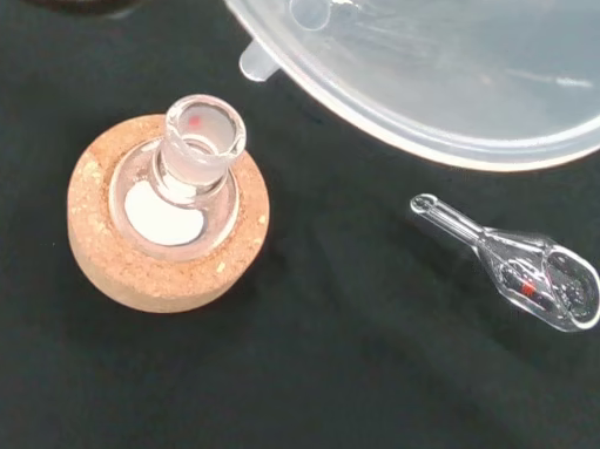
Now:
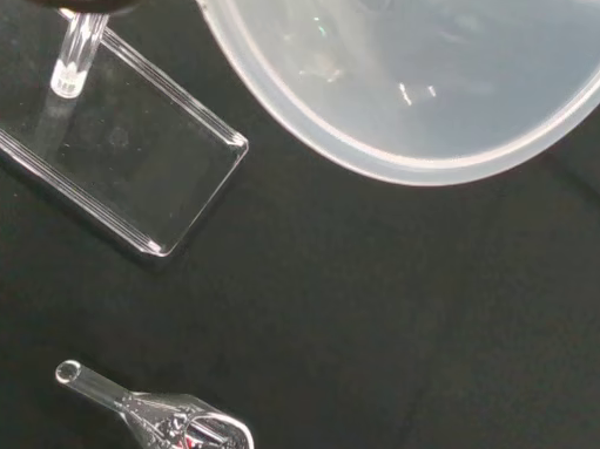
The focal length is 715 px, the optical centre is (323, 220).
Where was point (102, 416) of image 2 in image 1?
[450, 253]
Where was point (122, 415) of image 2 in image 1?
[474, 248]
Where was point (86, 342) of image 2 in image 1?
[430, 180]
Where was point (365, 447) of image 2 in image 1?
out of view
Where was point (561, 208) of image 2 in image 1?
out of view
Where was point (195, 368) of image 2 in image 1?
[531, 212]
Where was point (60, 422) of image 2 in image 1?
[417, 251]
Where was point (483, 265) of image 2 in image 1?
out of view
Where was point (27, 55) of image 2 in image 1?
out of view
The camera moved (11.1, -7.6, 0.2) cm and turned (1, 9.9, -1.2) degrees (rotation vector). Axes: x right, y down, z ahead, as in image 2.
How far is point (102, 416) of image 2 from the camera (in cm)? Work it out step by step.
In image 1: (450, 253)
Lens distortion: small
Corrected for the turn = (450, 253) rotated by (-1, -9.9, 1.2) degrees = (324, 266)
Disparity in x = 324 − 102 = 222 px
Pixels from centre = 324 − 323 = 1 px
Depth = (focal length × move right − pixels from centre × move ahead) / disparity = (715 × 11.1 − 1 × 0.2) / 222 = (7936.5 − 0.2) / 222 = 7936.3 / 222 = 35.7 cm
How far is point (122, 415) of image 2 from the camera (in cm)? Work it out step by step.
In image 1: (474, 248)
Lens distortion: small
Corrected for the turn = (474, 248) rotated by (-1, -9.9, 1.2) degrees = (348, 262)
Disparity in x = 348 − 122 = 226 px
Pixels from centre = 348 − 323 = 25 px
Depth = (focal length × move right − pixels from centre × move ahead) / disparity = (715 × 11.1 − 25 × 0.2) / 226 = (7936.5 − 5) / 226 = 7931.5 / 226 = 35.1 cm
